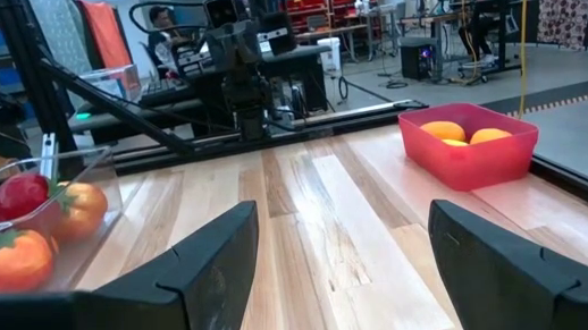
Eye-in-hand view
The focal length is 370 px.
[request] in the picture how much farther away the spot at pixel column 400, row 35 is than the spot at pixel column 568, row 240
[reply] 4.72 m
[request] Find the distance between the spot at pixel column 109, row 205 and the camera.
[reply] 0.58 m
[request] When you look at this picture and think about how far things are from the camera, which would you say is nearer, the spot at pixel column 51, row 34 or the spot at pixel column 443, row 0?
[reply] the spot at pixel column 51, row 34
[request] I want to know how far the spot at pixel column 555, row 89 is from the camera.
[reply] 3.66 m
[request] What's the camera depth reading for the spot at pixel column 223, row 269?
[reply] 0.08 m
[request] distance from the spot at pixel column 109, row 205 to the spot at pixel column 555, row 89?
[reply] 4.39 m
